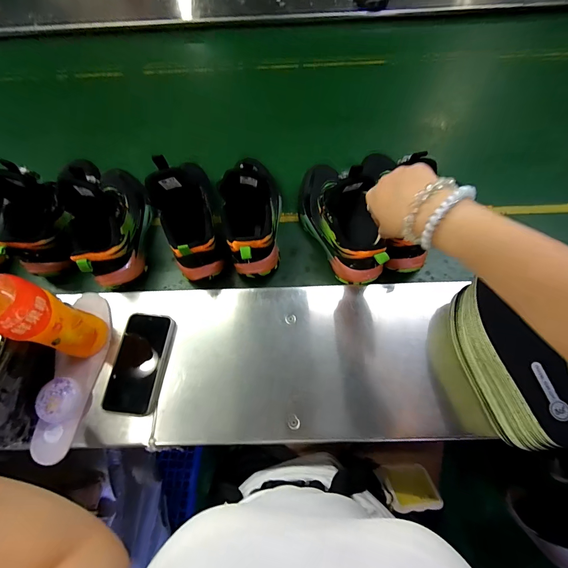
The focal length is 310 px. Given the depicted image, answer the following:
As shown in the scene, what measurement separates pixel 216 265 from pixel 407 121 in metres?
0.72

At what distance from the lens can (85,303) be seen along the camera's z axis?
0.53 meters

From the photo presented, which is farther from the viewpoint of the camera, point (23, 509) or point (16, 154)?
point (16, 154)

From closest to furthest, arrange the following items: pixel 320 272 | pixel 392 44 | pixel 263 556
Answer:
pixel 263 556 → pixel 320 272 → pixel 392 44

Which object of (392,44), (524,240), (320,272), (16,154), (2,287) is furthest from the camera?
(16,154)

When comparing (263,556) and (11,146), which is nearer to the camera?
(263,556)

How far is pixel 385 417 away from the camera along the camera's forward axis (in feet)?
2.21

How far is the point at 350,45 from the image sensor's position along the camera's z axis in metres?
0.83

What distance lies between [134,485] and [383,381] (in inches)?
29.58

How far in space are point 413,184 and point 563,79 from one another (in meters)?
1.03

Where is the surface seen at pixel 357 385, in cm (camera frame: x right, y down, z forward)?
(16.4, 22.7, 70.4)

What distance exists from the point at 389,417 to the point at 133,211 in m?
0.65

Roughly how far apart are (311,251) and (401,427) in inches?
16.27

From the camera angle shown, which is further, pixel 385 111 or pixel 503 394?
pixel 385 111

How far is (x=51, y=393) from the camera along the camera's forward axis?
44.8 centimetres

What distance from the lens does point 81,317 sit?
0.44m

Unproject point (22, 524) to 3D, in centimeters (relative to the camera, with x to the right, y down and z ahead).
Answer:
(-24.4, 22.4, 29.2)

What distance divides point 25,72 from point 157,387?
0.93 metres

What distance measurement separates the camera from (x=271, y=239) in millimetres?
511

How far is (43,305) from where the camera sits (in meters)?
0.37

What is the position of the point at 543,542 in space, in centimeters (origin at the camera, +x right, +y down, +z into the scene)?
(72.7, 72.6, 87.9)

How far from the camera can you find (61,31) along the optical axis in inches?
32.40

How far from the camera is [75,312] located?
1.421 ft
